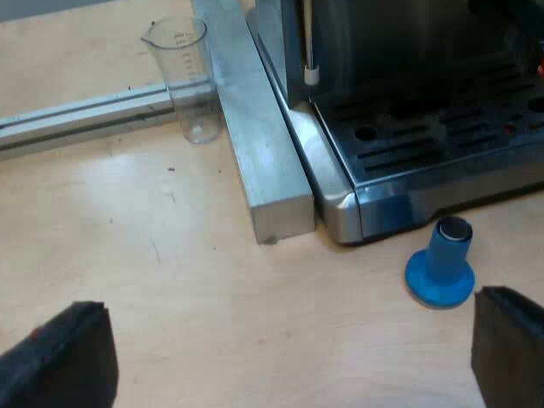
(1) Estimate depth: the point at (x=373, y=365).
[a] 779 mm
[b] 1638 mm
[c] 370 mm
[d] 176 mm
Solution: c
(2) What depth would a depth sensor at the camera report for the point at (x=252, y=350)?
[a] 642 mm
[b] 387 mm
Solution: b
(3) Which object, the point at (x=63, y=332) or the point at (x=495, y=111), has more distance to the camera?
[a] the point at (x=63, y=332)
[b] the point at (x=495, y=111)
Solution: b
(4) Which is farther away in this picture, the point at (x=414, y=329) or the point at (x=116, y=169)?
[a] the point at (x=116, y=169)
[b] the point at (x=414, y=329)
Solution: a
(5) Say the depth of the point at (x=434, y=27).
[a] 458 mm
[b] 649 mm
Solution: a
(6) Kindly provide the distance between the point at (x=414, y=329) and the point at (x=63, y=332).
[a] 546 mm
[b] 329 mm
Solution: b
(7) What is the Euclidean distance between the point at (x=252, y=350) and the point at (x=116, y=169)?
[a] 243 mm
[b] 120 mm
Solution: a
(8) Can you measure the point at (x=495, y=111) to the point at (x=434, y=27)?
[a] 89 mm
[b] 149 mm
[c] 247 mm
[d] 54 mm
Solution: a
